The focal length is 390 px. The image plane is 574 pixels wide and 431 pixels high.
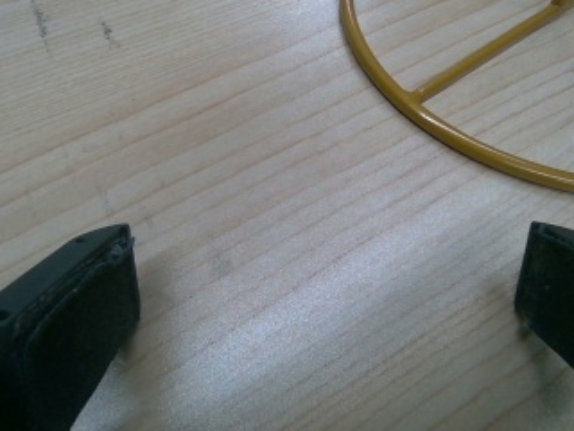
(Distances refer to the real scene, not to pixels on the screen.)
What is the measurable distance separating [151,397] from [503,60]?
0.171m

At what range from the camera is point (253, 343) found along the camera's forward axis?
0.109 m

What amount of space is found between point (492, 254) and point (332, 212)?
5.0cm

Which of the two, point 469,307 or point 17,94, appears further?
point 17,94

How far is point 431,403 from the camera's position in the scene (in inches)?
4.03

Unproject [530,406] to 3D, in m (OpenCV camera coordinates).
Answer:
(0.064, 0.050, 0.101)

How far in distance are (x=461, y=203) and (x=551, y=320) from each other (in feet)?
0.182

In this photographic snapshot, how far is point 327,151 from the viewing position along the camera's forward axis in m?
0.136

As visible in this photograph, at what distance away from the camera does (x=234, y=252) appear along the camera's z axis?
0.120 m

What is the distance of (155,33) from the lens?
161 millimetres

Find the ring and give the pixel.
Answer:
(460,142)

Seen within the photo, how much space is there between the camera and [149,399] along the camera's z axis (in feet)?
0.339

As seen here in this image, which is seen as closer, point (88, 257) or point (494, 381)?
point (88, 257)

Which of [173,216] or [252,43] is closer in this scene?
[173,216]

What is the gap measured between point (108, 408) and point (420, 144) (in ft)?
0.404

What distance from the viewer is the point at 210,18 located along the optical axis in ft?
0.539

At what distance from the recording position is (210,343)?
0.109 metres

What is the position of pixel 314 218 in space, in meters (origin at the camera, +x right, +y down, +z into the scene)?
(0.009, 0.001, 0.125)
